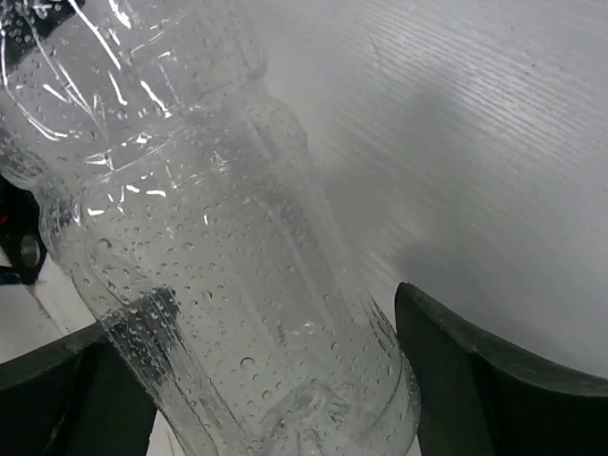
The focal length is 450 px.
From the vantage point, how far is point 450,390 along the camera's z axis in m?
0.094

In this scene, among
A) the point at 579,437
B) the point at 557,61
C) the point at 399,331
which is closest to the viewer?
the point at 579,437

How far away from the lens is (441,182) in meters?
0.204

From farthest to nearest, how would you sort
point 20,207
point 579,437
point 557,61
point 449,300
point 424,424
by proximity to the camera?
point 20,207, point 449,300, point 557,61, point 424,424, point 579,437

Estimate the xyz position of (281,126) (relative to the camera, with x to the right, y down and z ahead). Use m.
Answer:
(-0.012, -0.054, 0.242)

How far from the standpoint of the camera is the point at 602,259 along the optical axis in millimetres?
172

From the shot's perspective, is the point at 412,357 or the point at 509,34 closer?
the point at 412,357

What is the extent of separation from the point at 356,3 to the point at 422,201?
0.340ft

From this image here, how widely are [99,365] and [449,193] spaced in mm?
161

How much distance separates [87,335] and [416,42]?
0.184m

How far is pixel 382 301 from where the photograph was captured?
0.221 meters

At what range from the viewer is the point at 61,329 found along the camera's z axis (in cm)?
38.7

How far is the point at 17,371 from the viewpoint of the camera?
80mm

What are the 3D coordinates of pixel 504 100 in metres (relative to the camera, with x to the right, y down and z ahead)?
(0.084, -0.054, 0.189)

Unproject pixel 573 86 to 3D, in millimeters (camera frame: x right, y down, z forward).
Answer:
(105, -55, 175)

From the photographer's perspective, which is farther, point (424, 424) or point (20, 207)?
point (20, 207)

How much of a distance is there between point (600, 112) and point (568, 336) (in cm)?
8.8

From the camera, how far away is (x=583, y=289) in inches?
6.91

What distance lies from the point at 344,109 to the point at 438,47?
52 millimetres

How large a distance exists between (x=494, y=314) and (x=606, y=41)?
0.378 ft

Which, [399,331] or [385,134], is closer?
[399,331]

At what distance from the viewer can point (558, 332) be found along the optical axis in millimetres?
181

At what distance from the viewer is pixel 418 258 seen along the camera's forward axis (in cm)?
21.1
